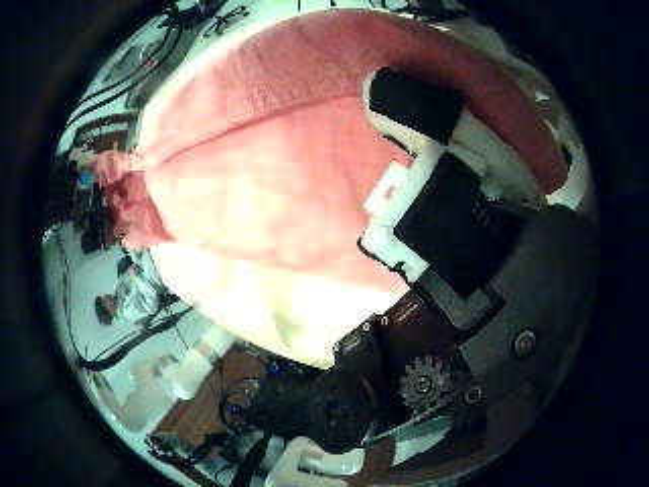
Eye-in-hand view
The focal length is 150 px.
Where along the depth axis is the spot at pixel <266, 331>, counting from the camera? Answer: 32 centimeters
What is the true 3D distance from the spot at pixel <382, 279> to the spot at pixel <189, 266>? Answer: 46 centimeters
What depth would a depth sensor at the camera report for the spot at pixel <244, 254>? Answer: 25 centimeters
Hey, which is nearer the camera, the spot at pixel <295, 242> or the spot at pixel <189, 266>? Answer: the spot at pixel <295, 242>
